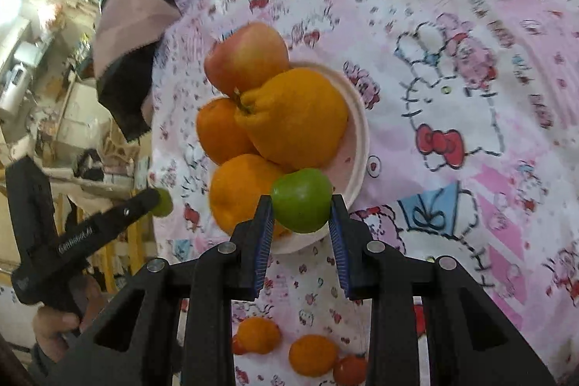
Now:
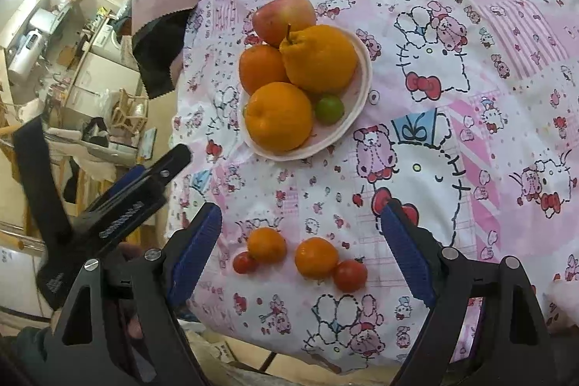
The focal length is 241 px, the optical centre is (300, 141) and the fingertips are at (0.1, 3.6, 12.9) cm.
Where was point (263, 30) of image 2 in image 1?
[217, 82]
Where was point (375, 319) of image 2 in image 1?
out of view
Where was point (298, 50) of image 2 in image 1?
[256, 123]
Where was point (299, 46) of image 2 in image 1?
[257, 117]
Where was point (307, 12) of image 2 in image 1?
[274, 48]
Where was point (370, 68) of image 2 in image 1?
[366, 123]
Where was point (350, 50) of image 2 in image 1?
[333, 103]
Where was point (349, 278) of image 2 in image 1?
[349, 376]
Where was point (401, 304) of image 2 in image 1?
out of view
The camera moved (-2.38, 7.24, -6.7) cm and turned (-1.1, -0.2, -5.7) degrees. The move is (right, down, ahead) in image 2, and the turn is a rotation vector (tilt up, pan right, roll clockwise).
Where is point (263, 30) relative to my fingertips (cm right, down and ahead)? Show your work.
Same point in image 1: (217, 82)
Lens distortion: small
With the camera's turn undone = (217, 82) rotated by (1.1, 0.2, 5.7) degrees = (224, 69)
Disparity in x = 224 - 263 = -39 px
Pixels from centre = 224 - 300 = -76 px
Depth = (focal length × move right - pixels from centre × move ahead) / disparity = (241 × (-2.38) - (-76) × (-6.7)) / (-39) = (-573.58 - 509.2) / (-39) = -1082.78 / (-39) = 27.8 cm
Right of the camera ≈ -4.7 cm
Down from the camera ≈ -14.0 cm
Offset = (right, down, depth) - fingertips = (-4.7, -14.0, 27.8) - (0.1, 3.6, 12.9) = (-4.8, -17.6, 14.9) cm
Between the fingers? no
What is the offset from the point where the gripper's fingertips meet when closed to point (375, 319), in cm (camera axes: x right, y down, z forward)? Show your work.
Same point in image 1: out of view, so can't triangulate
Estimated depth ≈ 17.5 cm
Right of the camera ≈ 7.1 cm
Down from the camera ≈ 17.0 cm
Offset = (right, down, depth) - fingertips = (7.1, 17.0, 17.5) - (0.1, 3.6, 12.9) = (7.0, 13.4, 4.6) cm
Between the fingers? no
